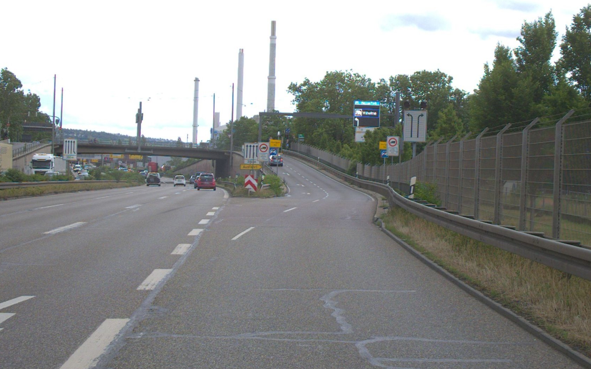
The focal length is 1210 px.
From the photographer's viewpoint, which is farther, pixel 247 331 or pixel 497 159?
pixel 497 159

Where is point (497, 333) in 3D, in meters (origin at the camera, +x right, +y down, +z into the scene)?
(1.87, 1.37, 11.16)

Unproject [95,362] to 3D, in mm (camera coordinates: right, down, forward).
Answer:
(-1505, 1334, 9044)

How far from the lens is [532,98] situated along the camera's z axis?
1327 inches

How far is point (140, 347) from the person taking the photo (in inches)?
393

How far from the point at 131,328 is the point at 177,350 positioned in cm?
153

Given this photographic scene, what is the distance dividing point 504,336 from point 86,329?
3.79m

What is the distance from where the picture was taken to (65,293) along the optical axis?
14.2 m

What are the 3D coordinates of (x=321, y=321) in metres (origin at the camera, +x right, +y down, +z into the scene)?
(0.25, 1.33, 11.84)

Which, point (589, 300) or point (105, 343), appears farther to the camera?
point (589, 300)

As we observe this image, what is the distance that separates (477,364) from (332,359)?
1111 millimetres

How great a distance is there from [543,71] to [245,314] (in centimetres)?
2353

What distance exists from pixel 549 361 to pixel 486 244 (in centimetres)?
921

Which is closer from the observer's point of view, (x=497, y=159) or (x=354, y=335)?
(x=354, y=335)

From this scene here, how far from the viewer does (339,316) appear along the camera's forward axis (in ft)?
40.3

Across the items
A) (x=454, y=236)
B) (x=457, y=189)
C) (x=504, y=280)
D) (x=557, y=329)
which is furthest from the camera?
(x=457, y=189)

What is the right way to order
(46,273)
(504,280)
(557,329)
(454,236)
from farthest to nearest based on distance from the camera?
1. (454,236)
2. (46,273)
3. (504,280)
4. (557,329)

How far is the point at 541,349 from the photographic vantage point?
400 inches

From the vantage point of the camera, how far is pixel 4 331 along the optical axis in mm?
10781

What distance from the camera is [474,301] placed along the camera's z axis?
13.9 metres

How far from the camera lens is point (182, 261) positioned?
19.4 m

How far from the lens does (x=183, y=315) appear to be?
39.8ft

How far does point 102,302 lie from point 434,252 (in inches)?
338
